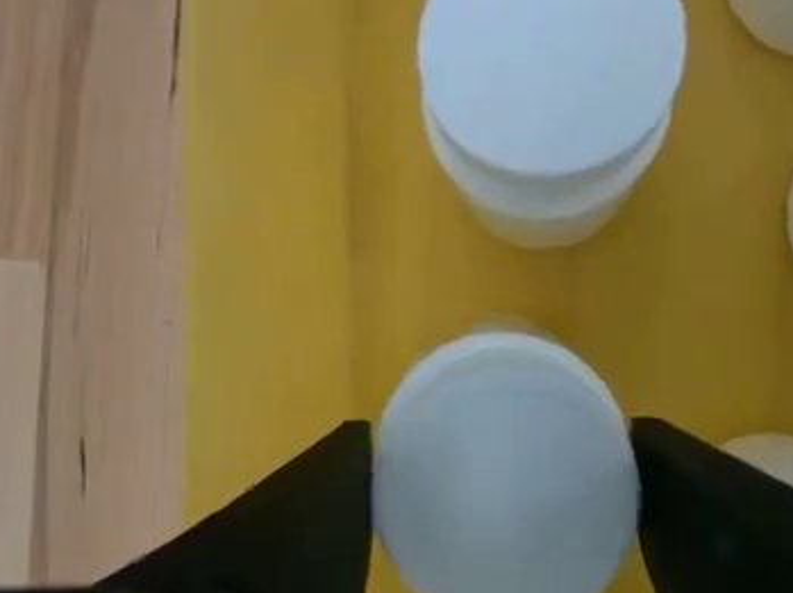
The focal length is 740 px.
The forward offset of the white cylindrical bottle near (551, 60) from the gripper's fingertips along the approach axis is 0.5 cm.
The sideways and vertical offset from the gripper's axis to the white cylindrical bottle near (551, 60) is 0.4 cm right and 5.5 cm up.
